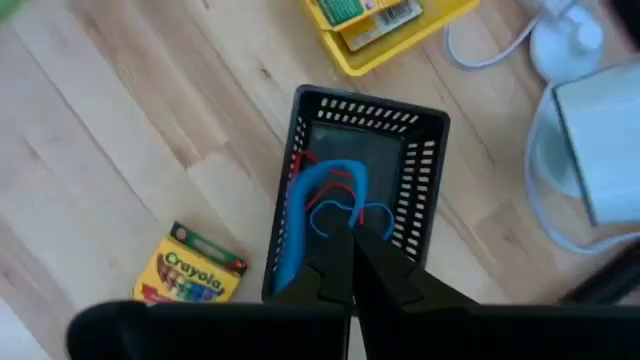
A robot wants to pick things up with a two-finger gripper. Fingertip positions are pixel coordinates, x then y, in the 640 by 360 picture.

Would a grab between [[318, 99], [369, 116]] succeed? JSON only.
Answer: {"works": false, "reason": "too_narrow"}

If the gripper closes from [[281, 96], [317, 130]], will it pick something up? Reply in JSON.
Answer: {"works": true}

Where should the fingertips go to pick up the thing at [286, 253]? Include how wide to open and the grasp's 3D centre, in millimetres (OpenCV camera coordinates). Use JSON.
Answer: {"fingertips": [[340, 134], [347, 81]], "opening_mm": 42, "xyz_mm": [19, -58, 255]}

